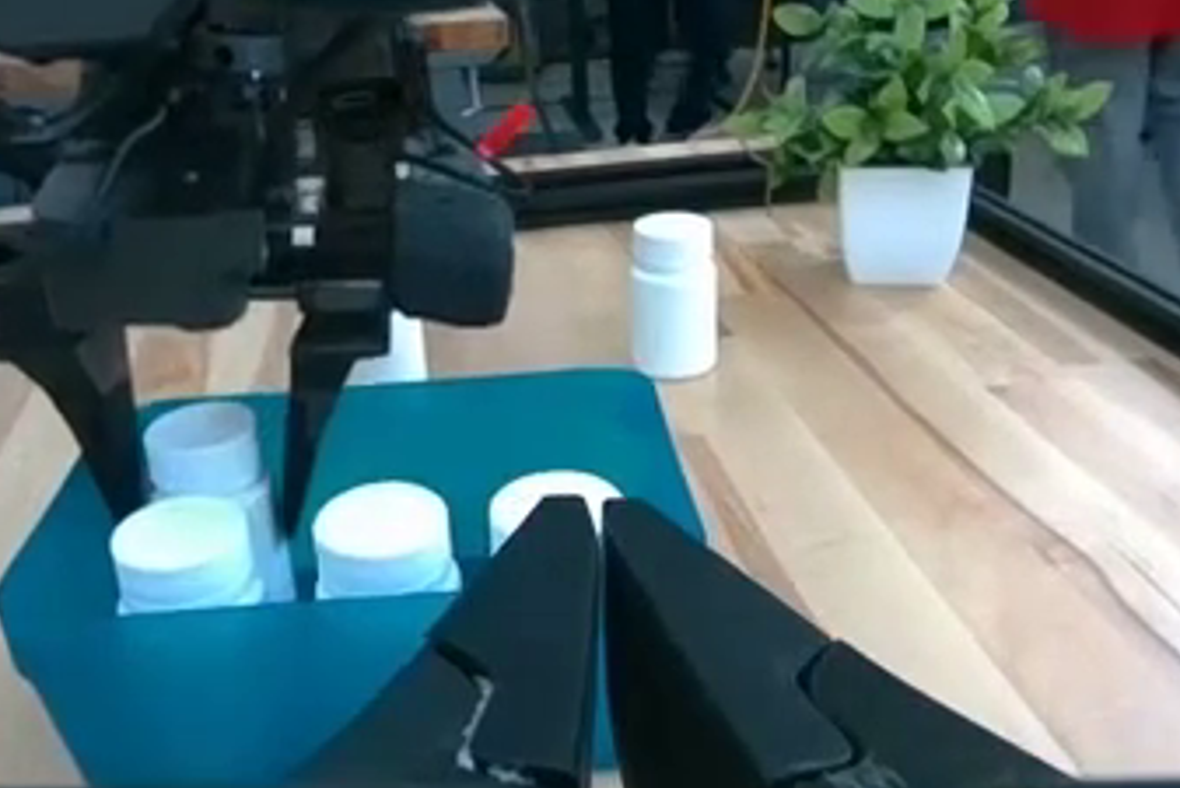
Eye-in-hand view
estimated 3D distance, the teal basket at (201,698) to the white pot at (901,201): 17.6 inches
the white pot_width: 2.5 inches
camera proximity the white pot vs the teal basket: the teal basket
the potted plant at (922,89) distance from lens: 22.2 inches
